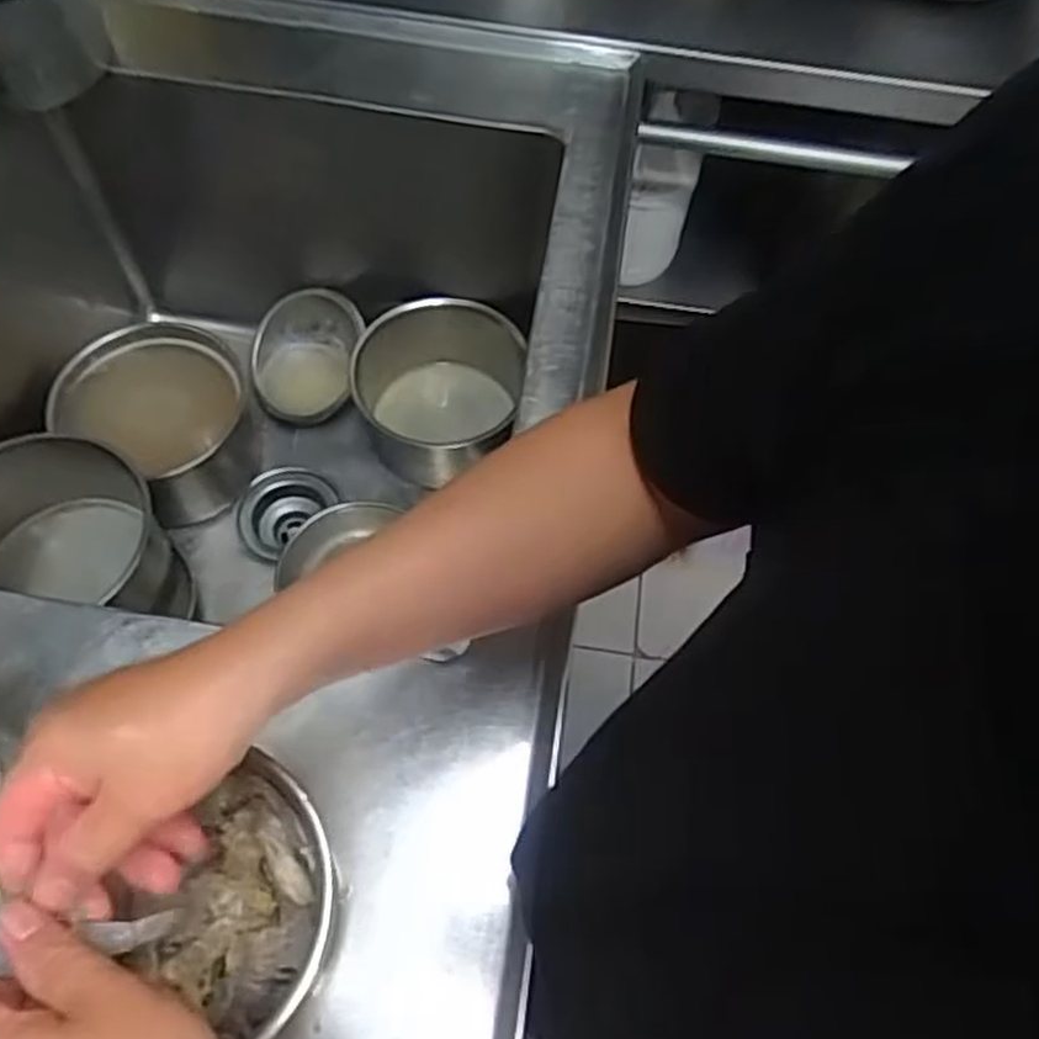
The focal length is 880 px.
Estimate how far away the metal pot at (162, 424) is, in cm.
96.7
